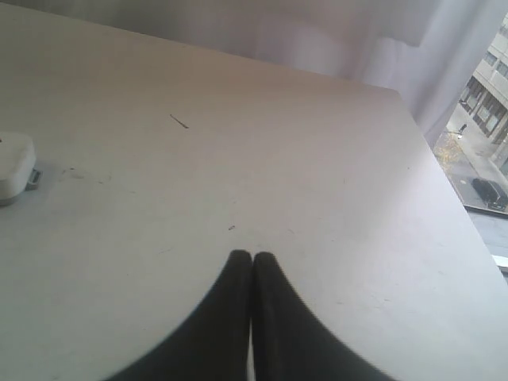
1. Give the along-axis distance from the fingertip plane to the power strip at 13,164.
Only counting the approach direction, the power strip at 13,164 is forward of the fingertip plane by 19.6 centimeters.
2. To grab the power strip at 13,164, do I steer left or right?
Horizontally, the power strip at 13,164 is offset from the gripper to the left.
